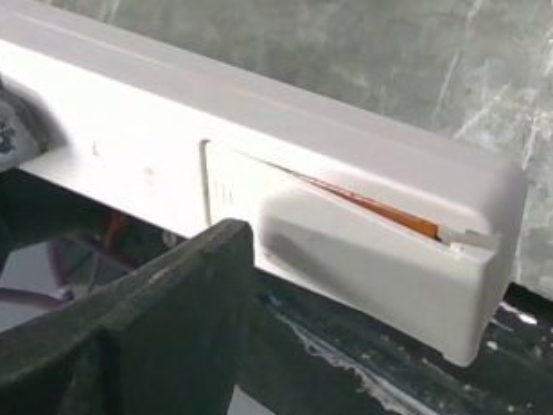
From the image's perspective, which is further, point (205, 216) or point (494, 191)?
point (205, 216)

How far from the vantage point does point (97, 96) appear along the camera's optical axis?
16.7cm

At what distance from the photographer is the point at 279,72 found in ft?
1.17

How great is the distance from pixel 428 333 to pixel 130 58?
3.23 inches

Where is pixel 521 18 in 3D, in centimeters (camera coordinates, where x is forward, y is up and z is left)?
(26.1, 6.6, -8.6)

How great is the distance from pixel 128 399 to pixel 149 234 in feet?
1.14

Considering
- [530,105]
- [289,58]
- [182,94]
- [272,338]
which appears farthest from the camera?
[272,338]

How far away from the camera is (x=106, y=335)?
96 millimetres

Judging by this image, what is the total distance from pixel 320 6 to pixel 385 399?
0.568 ft

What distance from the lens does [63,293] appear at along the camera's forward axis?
0.53 m

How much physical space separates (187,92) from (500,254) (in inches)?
2.67

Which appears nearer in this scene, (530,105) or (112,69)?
(112,69)

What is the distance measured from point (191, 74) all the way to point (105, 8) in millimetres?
302

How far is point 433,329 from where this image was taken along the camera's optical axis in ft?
0.49

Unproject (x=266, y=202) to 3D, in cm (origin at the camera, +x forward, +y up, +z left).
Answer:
(15.6, 0.1, 0.1)

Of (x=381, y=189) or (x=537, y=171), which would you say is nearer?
(x=381, y=189)

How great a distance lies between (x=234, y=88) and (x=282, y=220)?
0.03m

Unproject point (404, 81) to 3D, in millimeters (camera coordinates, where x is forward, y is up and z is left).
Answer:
(306, 50, -51)

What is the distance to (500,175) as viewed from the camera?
13.5cm

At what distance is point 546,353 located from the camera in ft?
0.94

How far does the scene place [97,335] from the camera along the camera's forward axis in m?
0.10

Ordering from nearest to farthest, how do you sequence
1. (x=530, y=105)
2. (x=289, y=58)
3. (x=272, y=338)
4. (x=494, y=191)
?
(x=494, y=191), (x=530, y=105), (x=289, y=58), (x=272, y=338)

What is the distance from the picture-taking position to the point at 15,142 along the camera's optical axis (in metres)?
0.18
